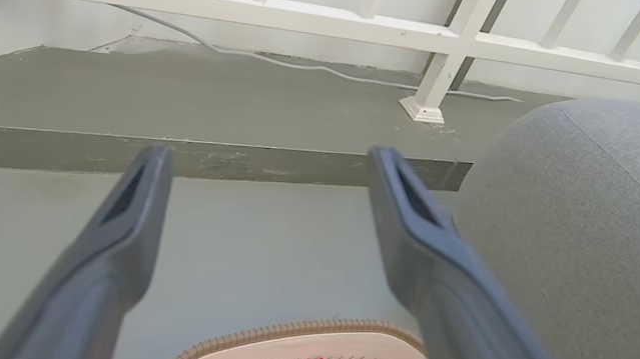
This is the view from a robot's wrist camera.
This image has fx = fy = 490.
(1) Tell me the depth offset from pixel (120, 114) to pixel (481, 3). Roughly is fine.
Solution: 15 centimeters
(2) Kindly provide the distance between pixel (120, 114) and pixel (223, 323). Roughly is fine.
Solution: 35 centimeters
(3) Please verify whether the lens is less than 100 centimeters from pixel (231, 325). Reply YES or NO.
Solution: YES
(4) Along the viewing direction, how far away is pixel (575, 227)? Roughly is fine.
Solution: 55 centimeters
